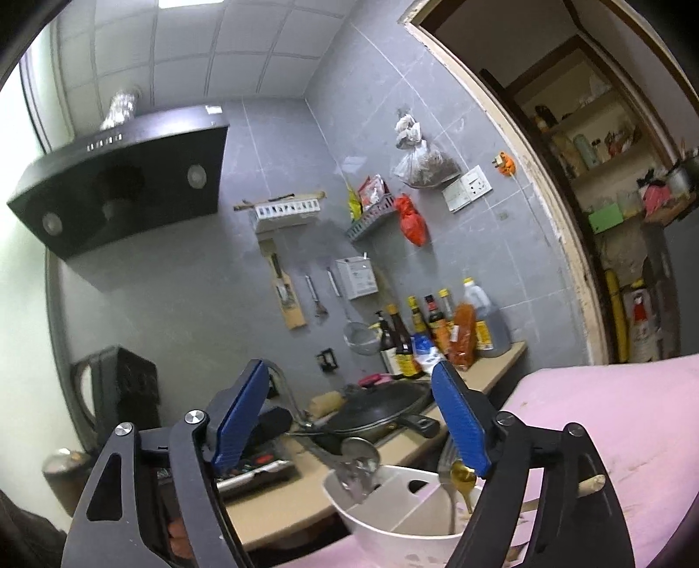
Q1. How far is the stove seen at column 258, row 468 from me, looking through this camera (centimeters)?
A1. 42.7 centimeters

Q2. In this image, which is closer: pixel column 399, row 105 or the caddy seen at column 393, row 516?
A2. The caddy seen at column 393, row 516

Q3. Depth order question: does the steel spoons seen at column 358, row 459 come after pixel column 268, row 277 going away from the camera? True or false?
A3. False

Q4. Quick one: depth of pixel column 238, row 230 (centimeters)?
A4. 94.4 centimeters

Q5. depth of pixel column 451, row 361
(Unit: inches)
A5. 30.6 inches

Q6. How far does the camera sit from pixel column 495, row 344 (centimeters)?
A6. 69.3 centimeters

